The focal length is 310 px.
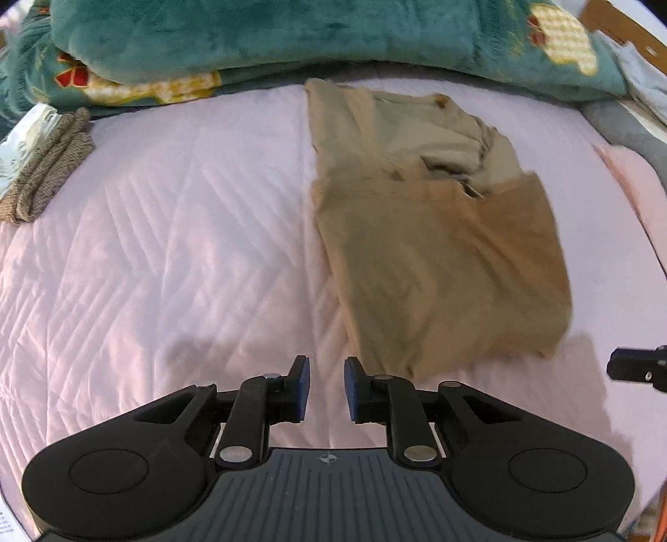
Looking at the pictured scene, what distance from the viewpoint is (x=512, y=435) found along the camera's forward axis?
61 mm

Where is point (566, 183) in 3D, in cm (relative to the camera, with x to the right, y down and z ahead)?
(40.5, -19.1, 42.6)

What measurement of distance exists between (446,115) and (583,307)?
0.341 m

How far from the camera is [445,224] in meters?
0.282

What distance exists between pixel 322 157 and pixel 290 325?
0.188m

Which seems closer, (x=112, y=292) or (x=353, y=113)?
(x=112, y=292)

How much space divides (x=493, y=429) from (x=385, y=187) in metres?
0.265

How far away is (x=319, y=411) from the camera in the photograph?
21.5 centimetres

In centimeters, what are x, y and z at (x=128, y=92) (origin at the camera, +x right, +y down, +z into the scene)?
(-31.4, -29.3, 31.2)

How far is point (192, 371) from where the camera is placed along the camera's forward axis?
211mm

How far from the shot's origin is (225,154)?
1.009ft

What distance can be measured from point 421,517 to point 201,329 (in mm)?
221

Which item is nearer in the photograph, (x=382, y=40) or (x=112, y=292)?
(x=112, y=292)

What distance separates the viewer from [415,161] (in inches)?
12.71

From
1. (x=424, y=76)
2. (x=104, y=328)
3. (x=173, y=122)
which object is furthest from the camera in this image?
(x=424, y=76)

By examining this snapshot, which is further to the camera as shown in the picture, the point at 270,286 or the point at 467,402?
the point at 270,286

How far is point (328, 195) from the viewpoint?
0.897 feet

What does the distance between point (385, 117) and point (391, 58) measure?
14.4 cm

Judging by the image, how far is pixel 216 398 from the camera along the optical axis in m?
0.088

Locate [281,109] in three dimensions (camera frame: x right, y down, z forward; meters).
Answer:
(-0.077, -0.238, 0.357)

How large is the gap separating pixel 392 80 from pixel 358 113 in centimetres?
14.9

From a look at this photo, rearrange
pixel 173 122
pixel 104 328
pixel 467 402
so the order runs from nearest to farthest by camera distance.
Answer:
pixel 467 402 → pixel 104 328 → pixel 173 122

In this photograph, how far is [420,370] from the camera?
0.230 meters
